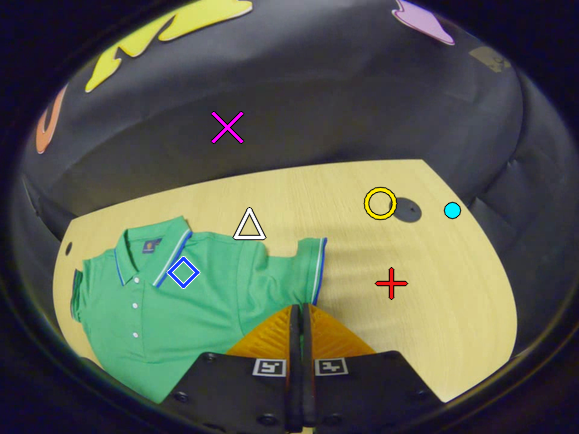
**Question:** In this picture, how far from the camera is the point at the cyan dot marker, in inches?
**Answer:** Approximately 9.7 inches.

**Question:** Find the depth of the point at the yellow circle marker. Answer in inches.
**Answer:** Approximately 10.8 inches.

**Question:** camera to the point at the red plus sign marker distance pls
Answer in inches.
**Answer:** Approximately 7.4 inches.

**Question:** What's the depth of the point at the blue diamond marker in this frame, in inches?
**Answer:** Approximately 8.8 inches.

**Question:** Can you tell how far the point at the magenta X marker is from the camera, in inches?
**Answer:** Approximately 10.6 inches.

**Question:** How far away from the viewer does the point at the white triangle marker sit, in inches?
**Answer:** Approximately 10.7 inches.

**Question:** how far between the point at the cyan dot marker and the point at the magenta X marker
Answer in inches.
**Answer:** Approximately 16.0 inches.

